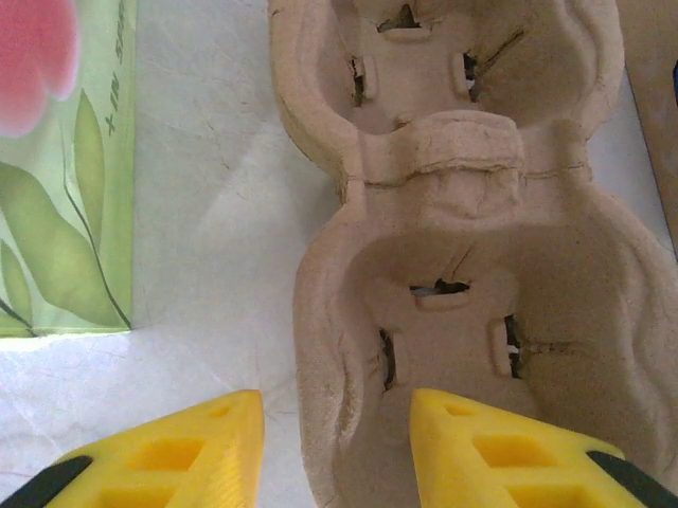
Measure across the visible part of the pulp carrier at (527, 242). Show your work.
Physical size ≈ 9.9 cm
Opposite edges: (303, 256), (652, 235)
Apparent size = √((652 - 303)² + (256 - 235)²) = 350 px
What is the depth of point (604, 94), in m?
0.129
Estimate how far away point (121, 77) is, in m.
0.149
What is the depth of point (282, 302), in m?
0.168
